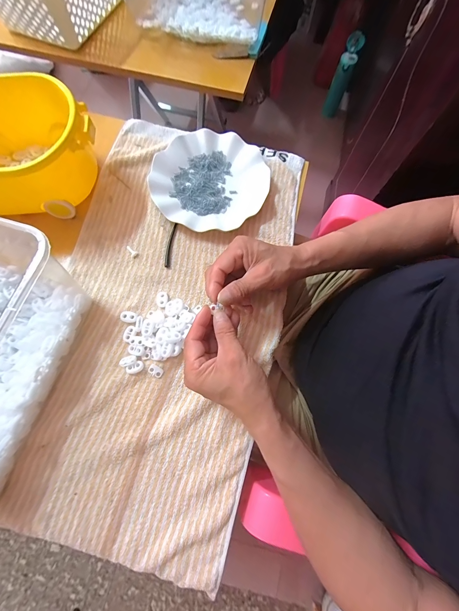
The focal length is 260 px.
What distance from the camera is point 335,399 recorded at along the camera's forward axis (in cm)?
31.6

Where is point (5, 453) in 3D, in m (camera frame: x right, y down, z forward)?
(-0.236, 0.157, 0.271)

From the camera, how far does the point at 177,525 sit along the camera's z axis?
288 millimetres

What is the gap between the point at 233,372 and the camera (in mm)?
256

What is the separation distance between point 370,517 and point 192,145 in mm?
547

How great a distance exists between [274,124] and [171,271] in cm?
107.4

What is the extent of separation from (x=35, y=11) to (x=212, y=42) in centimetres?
32.1

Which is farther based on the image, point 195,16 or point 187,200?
point 195,16

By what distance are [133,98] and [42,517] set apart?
1.094m

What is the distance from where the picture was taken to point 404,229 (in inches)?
13.20

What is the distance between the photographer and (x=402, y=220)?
0.339 m

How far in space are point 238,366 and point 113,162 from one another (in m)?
0.396

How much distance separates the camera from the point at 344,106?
1179mm

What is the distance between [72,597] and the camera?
2.153ft

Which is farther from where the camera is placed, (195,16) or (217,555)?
(195,16)

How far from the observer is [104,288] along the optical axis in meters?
0.369

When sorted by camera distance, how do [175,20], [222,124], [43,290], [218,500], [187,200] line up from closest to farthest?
[218,500]
[43,290]
[187,200]
[175,20]
[222,124]

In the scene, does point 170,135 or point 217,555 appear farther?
point 170,135

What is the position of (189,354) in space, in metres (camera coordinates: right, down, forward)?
(-0.042, 0.052, 0.271)

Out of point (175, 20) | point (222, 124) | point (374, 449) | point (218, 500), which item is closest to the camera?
point (374, 449)

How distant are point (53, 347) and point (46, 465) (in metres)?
0.143

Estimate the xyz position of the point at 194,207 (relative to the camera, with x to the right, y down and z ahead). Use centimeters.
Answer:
(-5.4, -15.3, 40.0)

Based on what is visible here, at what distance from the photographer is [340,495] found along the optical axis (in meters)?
0.260
